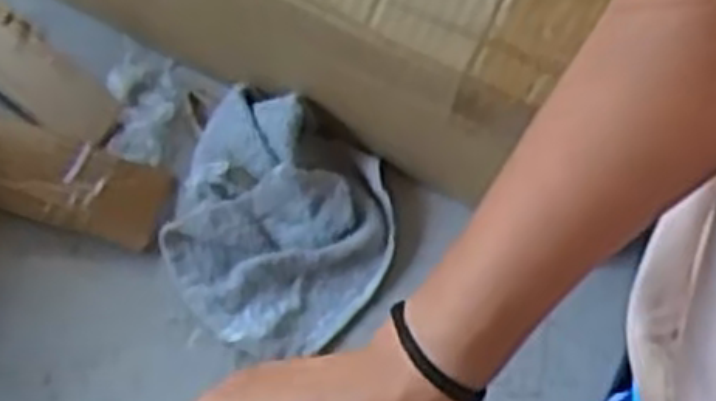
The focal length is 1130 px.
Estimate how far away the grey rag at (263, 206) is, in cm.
66.3
